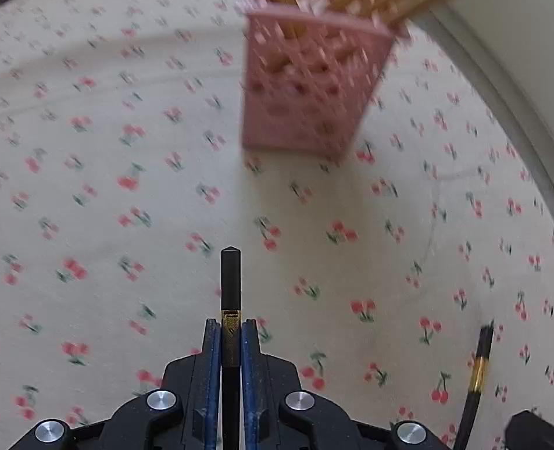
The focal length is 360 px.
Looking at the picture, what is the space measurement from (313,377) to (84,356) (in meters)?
0.115

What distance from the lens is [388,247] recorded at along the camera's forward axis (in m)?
0.203

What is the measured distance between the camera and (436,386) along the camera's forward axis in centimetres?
16.9

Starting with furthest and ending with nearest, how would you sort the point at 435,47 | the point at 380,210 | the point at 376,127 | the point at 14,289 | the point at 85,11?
the point at 435,47
the point at 85,11
the point at 376,127
the point at 380,210
the point at 14,289

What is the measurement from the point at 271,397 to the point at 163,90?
0.740ft

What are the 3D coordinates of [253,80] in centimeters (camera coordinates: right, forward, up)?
(-1.1, 17.1, 7.3)

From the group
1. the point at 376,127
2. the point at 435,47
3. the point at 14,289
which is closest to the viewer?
the point at 14,289

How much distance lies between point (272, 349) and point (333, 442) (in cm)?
11.0

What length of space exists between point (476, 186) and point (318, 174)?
12.4 cm

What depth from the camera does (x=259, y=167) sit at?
0.216 m

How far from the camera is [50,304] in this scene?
6.31 inches

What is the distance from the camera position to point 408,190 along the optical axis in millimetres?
224

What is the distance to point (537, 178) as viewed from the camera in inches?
25.07

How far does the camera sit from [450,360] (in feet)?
0.581

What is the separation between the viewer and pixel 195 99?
236 mm

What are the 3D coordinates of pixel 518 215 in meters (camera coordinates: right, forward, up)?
(0.188, 0.232, 0.010)

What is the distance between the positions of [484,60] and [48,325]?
1.006 m

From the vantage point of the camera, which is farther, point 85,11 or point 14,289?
point 85,11

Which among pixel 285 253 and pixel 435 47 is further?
pixel 435 47

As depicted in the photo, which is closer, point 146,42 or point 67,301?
point 67,301

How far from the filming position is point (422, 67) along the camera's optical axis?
0.294 metres

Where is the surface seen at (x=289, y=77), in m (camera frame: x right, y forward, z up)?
(0.007, 0.167, 0.073)

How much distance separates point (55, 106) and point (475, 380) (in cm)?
33.5
